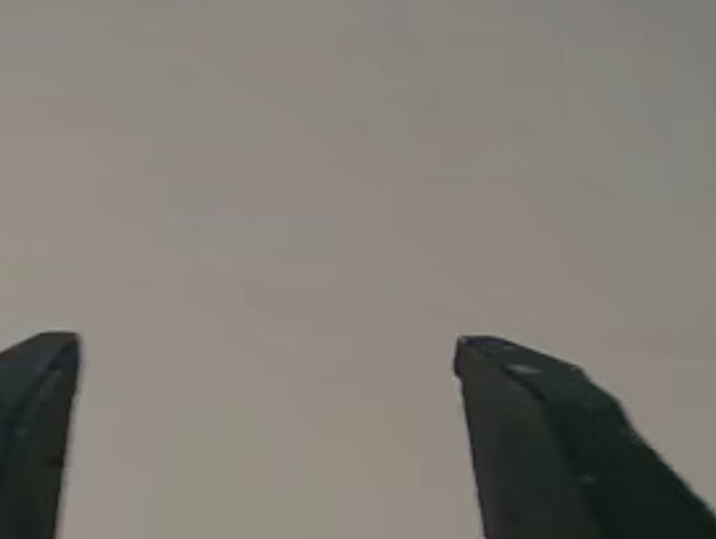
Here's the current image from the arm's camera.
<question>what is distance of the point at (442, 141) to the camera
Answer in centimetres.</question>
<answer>57.5</answer>
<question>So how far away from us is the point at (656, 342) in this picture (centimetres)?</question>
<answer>46.3</answer>
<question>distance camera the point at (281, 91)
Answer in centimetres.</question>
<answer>60.1</answer>
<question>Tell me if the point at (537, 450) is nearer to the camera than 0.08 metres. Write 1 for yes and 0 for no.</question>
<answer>0</answer>
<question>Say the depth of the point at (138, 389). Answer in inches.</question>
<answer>15.7</answer>
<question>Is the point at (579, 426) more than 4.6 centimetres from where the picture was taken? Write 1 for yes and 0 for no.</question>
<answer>1</answer>
